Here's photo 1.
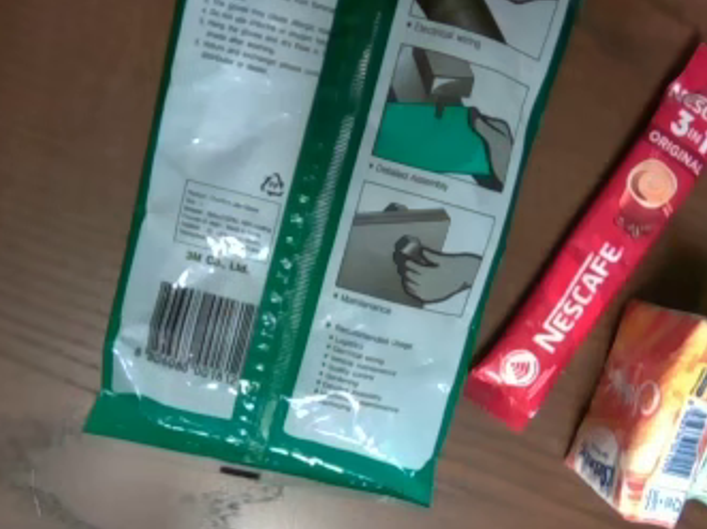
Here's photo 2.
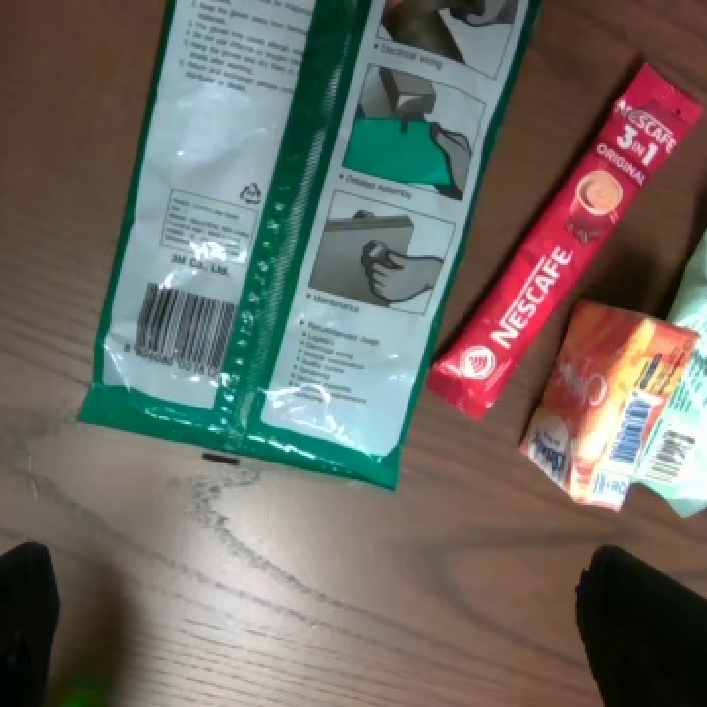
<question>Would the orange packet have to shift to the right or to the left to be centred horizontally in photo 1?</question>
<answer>left</answer>
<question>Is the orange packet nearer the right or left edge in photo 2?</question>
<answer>right</answer>
